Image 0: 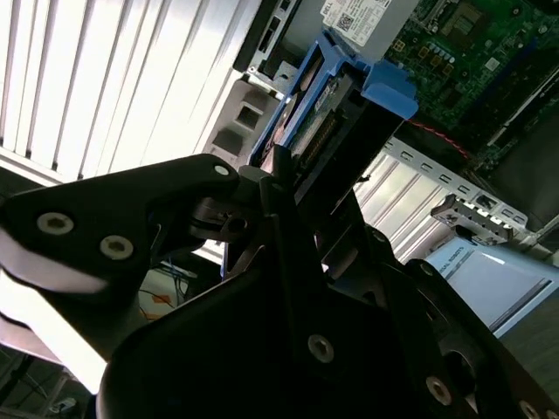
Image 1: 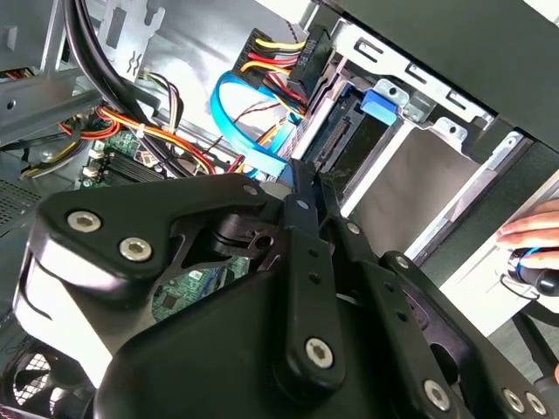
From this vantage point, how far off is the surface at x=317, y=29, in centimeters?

13.1

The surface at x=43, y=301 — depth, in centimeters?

7.3

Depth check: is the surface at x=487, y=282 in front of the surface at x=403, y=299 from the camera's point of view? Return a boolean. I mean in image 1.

False

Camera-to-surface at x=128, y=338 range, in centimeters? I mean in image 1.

6.5

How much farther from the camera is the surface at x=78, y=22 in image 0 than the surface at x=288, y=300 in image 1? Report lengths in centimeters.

34.0

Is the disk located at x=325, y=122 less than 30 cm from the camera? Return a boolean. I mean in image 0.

True

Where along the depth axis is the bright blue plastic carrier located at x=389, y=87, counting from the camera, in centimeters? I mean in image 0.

11.5

